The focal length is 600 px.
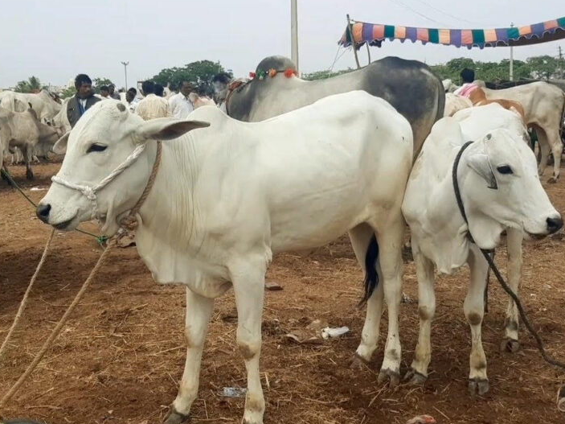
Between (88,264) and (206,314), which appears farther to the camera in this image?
(88,264)

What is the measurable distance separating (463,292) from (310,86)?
8.94 feet

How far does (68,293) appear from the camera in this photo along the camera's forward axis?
542cm

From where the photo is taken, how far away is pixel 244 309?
9.83 ft

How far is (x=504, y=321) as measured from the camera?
15.6ft

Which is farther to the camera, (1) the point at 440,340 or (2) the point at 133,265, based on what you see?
(2) the point at 133,265

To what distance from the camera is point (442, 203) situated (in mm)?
3473

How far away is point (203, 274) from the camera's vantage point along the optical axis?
305cm

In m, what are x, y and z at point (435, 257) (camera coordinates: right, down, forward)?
(0.91, 0.27, 3.62)

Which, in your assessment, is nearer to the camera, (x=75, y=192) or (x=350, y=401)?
(x=75, y=192)

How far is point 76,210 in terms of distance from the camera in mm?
2612

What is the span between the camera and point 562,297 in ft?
17.4

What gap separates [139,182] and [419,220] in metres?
1.71

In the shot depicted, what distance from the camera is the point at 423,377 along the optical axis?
3.80 meters

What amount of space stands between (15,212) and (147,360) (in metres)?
6.28

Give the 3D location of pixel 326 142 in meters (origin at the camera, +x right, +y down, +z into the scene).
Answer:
(0.25, -0.39, 3.37)

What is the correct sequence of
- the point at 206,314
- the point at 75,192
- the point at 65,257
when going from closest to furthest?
the point at 75,192
the point at 206,314
the point at 65,257

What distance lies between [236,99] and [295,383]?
4076 millimetres

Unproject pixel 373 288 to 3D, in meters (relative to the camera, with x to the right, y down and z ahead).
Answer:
(0.61, 0.52, 4.06)

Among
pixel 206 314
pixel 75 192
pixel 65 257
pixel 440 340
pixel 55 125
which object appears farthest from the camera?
pixel 55 125

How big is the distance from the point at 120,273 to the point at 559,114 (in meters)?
9.48

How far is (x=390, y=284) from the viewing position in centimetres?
383

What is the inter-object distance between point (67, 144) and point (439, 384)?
2641 millimetres
